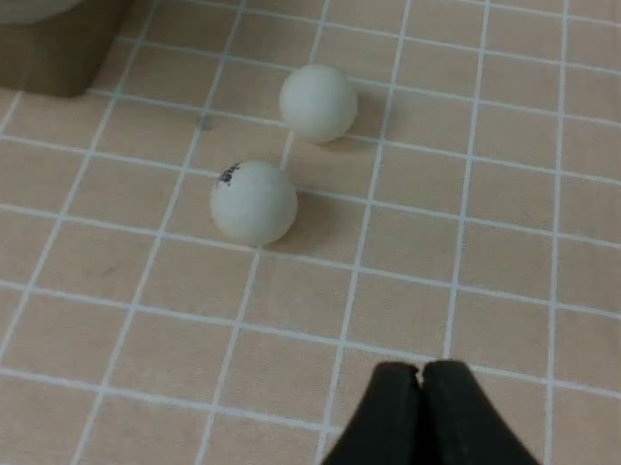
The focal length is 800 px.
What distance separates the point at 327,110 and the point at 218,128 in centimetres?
6.7

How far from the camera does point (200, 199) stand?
0.410 m

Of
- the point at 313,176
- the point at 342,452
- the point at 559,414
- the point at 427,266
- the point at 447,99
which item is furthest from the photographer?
the point at 447,99

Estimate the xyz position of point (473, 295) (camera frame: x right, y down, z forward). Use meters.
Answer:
(0.078, 0.030, 0.381)

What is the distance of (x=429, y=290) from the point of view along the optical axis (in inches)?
15.04

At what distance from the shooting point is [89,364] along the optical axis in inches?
14.38

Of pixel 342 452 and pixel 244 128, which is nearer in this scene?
pixel 342 452

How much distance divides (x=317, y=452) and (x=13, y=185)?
202 mm

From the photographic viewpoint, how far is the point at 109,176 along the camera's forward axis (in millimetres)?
417

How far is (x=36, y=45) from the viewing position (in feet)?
1.261

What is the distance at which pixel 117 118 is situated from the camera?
436mm

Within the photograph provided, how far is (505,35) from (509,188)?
11.1 cm

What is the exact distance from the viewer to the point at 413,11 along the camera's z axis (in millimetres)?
479

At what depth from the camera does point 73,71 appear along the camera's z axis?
0.420 meters

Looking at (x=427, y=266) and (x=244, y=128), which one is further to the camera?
(x=244, y=128)

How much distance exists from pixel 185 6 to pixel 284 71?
0.076 meters

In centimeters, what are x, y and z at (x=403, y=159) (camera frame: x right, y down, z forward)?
(4.9, -3.9, 42.2)

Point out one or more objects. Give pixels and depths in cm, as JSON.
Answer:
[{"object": "plain ball", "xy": [316, 102], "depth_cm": 39.7}, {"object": "logo ball", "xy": [253, 204], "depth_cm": 36.5}]
